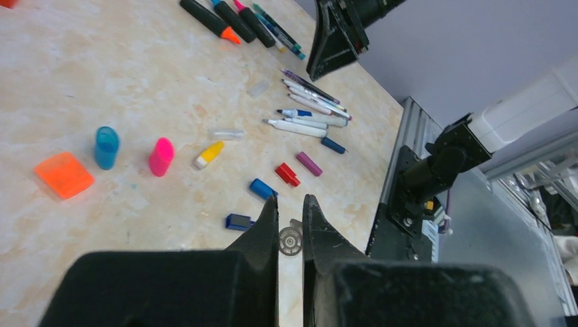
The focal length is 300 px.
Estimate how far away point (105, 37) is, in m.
0.33
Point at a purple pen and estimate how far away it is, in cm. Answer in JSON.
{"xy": [290, 74], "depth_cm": 48.6}
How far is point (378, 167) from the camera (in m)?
0.51
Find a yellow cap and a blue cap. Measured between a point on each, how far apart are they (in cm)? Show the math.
Yellow cap: pixel (211, 152), depth: about 31.6 cm
Blue cap: pixel (260, 187), depth: about 33.1 cm
Difference across the image: about 6.3 cm
Depth difference = 33.1 - 31.6 = 1.5 cm
Total distance = sqrt(difference across the image^2 + depth difference^2) = sqrt(6.3^2 + 1.5^2) = 6.5 cm
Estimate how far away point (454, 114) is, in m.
0.72
